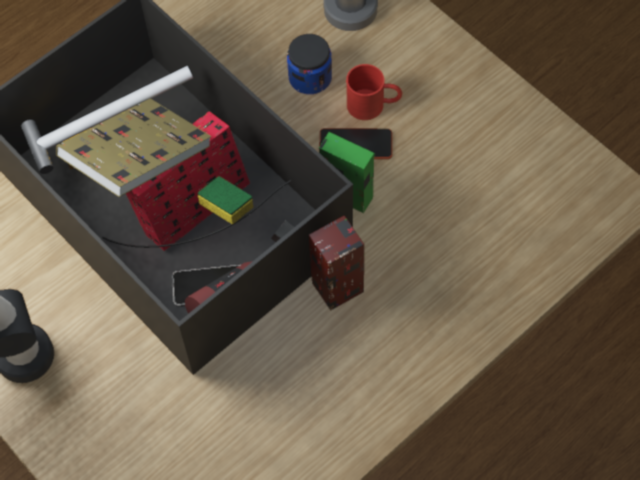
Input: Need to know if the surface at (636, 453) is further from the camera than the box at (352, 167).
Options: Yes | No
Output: Yes
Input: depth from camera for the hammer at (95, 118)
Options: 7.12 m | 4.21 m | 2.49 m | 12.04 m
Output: 2.49 m
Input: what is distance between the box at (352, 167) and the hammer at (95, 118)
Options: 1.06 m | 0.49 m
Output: 0.49 m
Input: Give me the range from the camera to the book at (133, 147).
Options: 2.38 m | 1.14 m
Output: 2.38 m
